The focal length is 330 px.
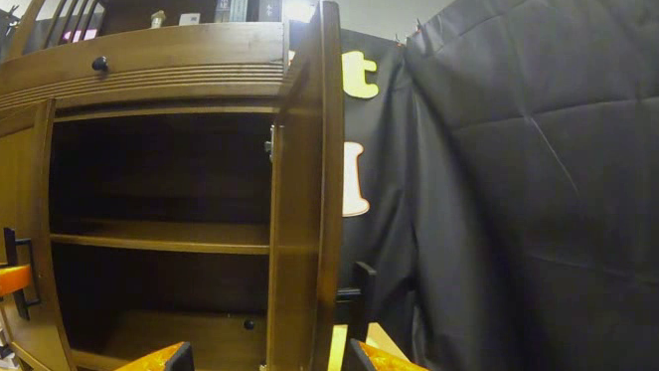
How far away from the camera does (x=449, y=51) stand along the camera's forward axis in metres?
0.985

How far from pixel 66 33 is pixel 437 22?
1229mm

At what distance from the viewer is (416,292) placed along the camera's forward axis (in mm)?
1043

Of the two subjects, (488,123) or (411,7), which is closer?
(488,123)

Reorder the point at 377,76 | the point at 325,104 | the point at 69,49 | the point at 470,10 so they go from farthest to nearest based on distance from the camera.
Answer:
the point at 377,76, the point at 470,10, the point at 69,49, the point at 325,104

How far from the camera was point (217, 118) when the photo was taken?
470 mm

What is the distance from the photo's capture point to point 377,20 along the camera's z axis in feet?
4.538

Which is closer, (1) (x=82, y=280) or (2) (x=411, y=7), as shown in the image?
(1) (x=82, y=280)

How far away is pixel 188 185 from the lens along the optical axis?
2.494 ft

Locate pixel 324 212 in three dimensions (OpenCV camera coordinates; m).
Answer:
(-0.002, 0.015, 0.157)

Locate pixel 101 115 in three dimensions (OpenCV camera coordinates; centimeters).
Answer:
(-32.9, -12.8, 37.7)

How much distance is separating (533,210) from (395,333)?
738 millimetres

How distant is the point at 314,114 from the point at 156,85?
13.37 inches

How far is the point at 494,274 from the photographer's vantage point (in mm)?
763

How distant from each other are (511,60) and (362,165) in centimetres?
71.6

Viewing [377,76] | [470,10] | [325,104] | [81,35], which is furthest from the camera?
[377,76]

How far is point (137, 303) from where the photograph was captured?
2.463ft

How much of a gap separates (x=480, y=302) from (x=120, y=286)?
3.427ft

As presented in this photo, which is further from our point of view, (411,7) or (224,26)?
(411,7)

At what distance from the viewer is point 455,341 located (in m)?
0.814

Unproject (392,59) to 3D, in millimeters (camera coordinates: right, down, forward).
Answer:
(309, -659, 1361)

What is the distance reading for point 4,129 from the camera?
236 millimetres

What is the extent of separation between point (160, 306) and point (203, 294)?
146mm
